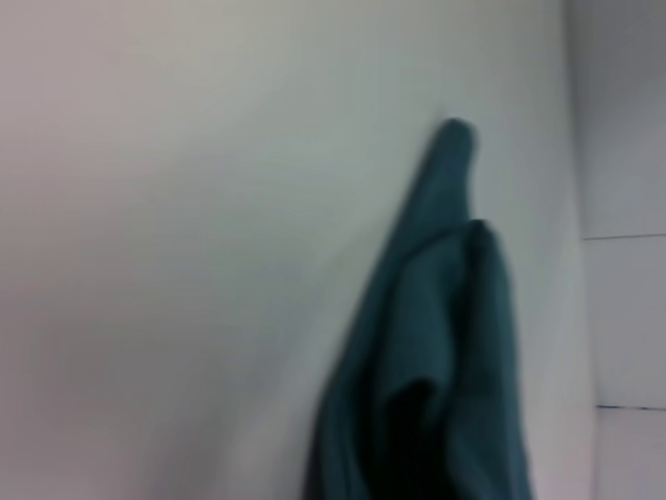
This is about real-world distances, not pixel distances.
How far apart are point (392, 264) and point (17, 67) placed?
0.550ft

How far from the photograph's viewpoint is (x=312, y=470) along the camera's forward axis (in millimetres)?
186

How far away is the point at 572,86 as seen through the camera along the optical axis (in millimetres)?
880

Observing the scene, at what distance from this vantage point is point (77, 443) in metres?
0.109

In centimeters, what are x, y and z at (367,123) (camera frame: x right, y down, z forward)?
(1.5, -4.7, 23.0)

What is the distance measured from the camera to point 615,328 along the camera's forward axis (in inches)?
42.38

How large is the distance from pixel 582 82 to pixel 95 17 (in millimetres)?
872

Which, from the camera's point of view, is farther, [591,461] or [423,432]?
[591,461]

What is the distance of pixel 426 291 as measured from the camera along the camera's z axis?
0.239 m

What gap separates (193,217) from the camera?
138mm

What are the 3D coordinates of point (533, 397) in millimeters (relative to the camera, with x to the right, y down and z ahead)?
(177, 122, 545)

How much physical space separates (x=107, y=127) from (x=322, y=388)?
4.18 inches

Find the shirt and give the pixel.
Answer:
[437,354]

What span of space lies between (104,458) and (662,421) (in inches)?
48.16

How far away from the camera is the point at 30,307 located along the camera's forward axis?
0.101 m

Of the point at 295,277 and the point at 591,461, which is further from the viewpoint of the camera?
the point at 591,461

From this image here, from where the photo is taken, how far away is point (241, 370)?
15.4cm

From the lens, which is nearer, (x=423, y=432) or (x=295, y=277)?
(x=295, y=277)
